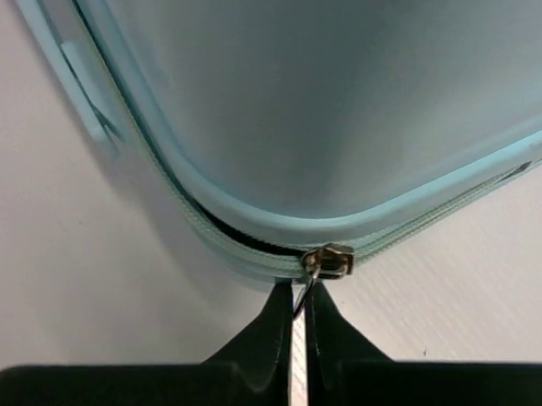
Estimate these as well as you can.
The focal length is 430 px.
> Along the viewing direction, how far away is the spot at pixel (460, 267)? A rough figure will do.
approx. 246 mm
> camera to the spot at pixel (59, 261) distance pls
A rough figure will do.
approx. 236 mm
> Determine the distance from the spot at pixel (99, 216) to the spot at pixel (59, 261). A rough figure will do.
approx. 31 mm
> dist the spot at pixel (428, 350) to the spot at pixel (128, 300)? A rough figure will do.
approx. 167 mm
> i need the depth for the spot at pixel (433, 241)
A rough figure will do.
approx. 250 mm
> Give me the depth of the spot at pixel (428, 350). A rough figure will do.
approx. 231 mm
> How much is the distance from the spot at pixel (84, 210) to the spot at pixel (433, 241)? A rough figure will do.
approx. 200 mm
